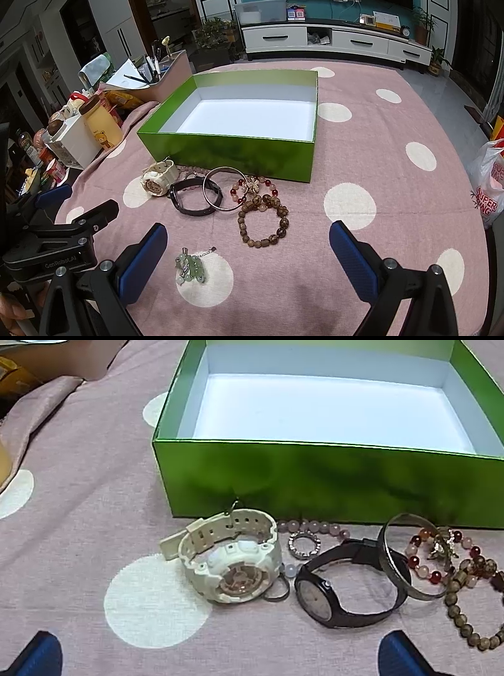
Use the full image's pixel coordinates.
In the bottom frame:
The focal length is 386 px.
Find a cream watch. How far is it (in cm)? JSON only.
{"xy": [232, 559], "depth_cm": 21.2}
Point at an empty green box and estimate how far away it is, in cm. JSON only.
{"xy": [350, 487], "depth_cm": 23.9}
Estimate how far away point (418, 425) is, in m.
0.331
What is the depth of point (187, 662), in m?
0.216
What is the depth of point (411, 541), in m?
0.251
